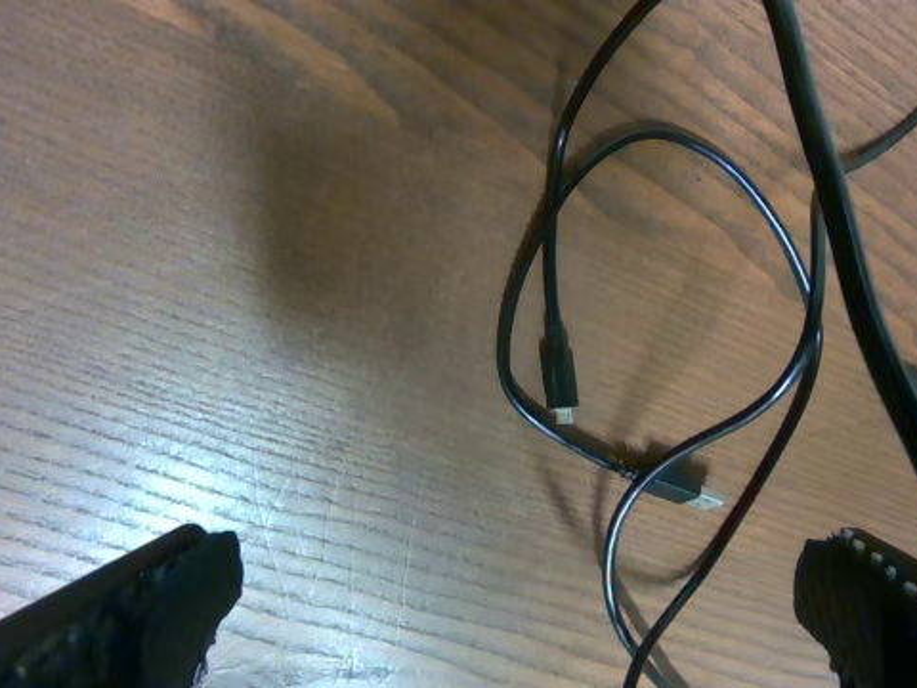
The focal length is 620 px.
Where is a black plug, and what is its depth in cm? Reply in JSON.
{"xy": [553, 346], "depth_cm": 22.6}
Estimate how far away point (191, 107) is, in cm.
18.5
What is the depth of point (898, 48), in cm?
26.2
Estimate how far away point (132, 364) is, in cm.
18.7
